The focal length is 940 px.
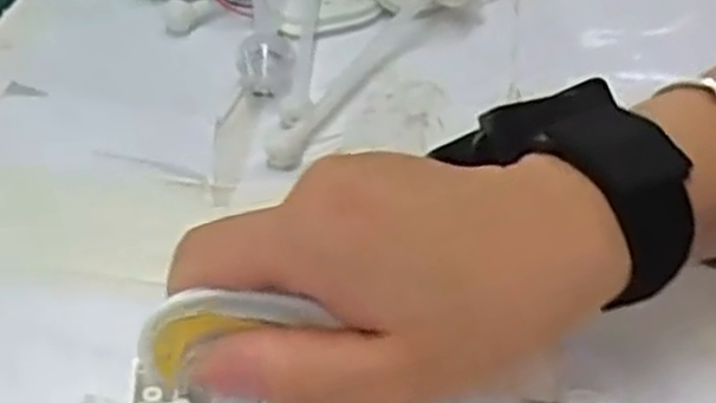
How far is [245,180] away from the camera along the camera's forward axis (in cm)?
34.7

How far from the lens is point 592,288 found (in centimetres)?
24.6

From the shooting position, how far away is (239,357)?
231 mm

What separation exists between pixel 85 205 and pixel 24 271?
0.110 feet

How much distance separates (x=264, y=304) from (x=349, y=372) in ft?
0.100

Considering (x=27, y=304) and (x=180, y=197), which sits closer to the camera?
(x=27, y=304)

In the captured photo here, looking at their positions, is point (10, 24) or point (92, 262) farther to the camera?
point (10, 24)

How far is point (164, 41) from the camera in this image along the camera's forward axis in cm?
41.4

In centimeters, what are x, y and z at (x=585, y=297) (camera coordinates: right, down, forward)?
(6.0, 2.5, 24.6)

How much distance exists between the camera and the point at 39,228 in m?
0.325

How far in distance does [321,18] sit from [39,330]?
0.194m

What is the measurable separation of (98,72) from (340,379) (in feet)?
0.714

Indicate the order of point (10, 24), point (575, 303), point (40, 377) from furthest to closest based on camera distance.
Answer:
1. point (10, 24)
2. point (40, 377)
3. point (575, 303)

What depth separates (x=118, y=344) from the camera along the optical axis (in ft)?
0.968

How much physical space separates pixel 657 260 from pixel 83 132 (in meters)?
0.217

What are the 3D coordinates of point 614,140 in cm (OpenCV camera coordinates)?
(7.1, -1.7, 25.9)

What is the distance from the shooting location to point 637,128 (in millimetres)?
259

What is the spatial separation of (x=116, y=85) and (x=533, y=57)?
17.6 centimetres

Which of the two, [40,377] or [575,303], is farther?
[40,377]

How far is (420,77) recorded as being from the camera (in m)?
0.395

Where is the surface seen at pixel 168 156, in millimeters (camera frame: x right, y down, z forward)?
(-72, -17, 351)

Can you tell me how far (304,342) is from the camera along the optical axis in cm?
23.2

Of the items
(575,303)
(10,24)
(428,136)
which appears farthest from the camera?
(10,24)
